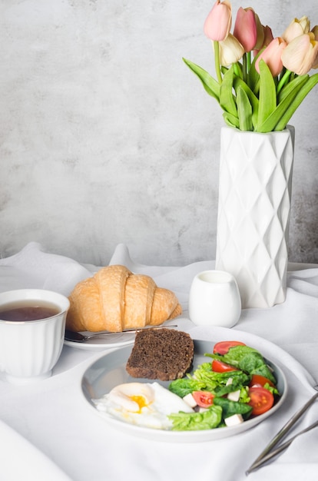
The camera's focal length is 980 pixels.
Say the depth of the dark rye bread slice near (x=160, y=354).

Its depth is about 1.24 meters.

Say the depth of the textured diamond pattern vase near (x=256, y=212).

Its depth is about 1.46 meters.

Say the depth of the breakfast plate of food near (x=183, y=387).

Its depth is about 1.18 meters.

